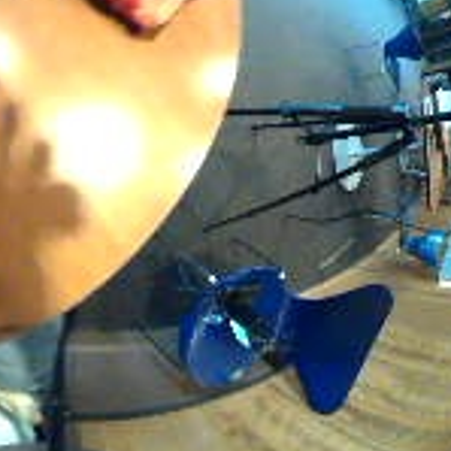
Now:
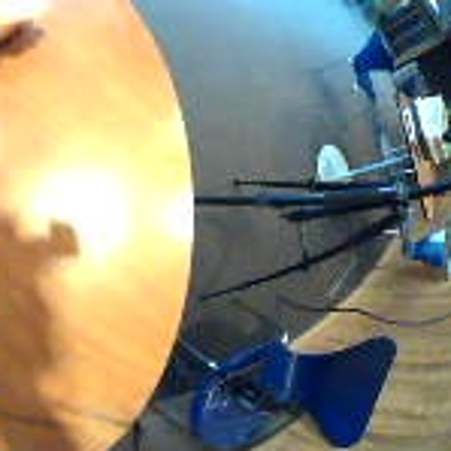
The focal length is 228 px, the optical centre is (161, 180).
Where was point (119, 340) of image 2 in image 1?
[175, 114]
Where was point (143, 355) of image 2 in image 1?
[192, 140]
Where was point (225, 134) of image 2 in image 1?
[252, 79]
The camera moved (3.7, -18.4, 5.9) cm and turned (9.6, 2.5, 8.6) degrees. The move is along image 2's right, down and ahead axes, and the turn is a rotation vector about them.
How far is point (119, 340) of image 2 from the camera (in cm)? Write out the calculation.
In image 1: (175, 114)
Lens distortion: too large to triangulate
Depth ≈ 18.8 cm
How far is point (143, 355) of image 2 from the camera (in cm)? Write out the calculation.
In image 1: (192, 140)
Lens distortion: too large to triangulate
Depth ≈ 19.5 cm
